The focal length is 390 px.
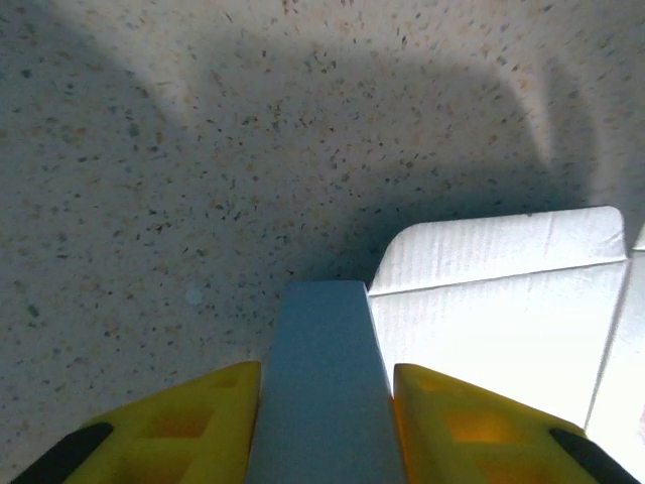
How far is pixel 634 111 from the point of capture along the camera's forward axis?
0.605 feet

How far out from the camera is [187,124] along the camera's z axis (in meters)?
0.152

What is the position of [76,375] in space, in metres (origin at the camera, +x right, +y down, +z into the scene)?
(-0.108, 0.059, 0.170)

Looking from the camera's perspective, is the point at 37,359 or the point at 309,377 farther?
the point at 37,359

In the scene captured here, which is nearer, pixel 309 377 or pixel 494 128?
pixel 309 377

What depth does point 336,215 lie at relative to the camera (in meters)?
0.172

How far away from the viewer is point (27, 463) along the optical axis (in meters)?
0.177

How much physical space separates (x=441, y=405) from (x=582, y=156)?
171mm

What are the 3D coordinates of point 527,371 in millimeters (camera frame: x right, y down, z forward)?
(100, 63, 189)

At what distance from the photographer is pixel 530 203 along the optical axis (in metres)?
0.187

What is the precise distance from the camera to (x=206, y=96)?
0.495 ft

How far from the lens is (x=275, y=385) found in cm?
8.7

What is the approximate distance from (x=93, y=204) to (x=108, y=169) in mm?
15

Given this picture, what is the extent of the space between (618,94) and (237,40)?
0.569 ft

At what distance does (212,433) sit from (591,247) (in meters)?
0.178

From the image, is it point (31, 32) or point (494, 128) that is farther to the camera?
point (494, 128)

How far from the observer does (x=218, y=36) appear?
14.6cm

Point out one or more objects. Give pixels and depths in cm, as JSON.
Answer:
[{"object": "paper box", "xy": [323, 383], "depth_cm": 8.8}]
